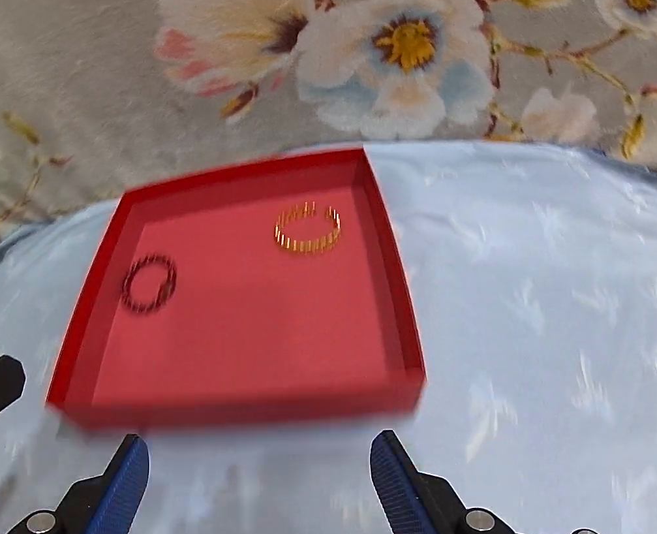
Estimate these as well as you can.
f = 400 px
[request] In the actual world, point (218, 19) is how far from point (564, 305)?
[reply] Best guess: 41.2 cm.
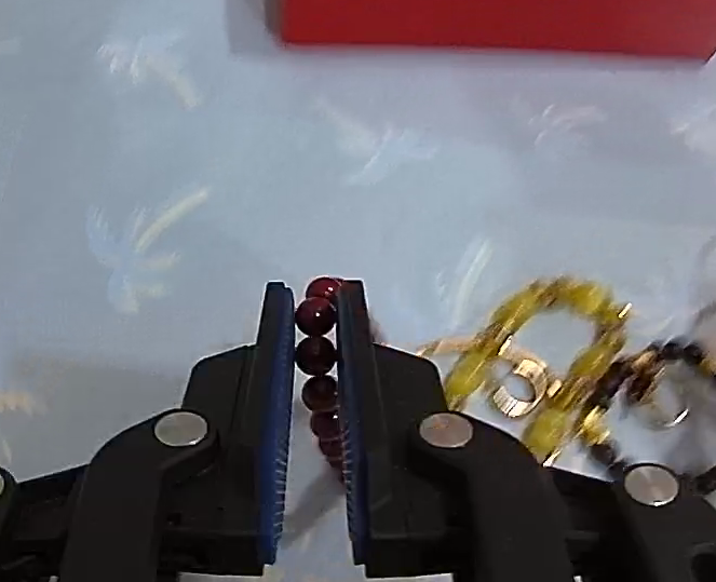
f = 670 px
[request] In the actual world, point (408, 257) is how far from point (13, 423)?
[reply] Best guess: 14.0 cm.
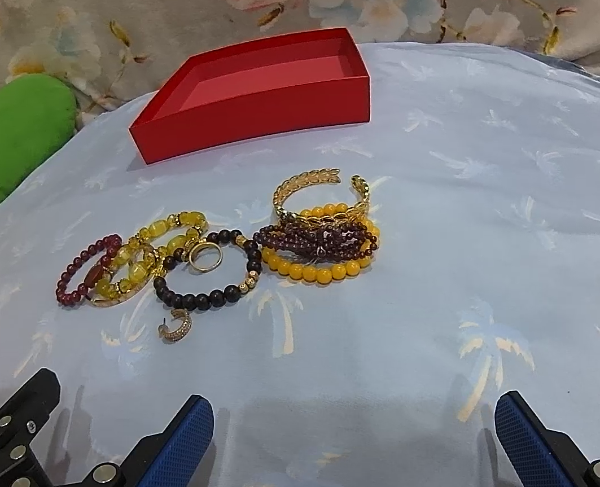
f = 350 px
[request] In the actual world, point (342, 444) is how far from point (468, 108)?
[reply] Best guess: 35.8 cm.
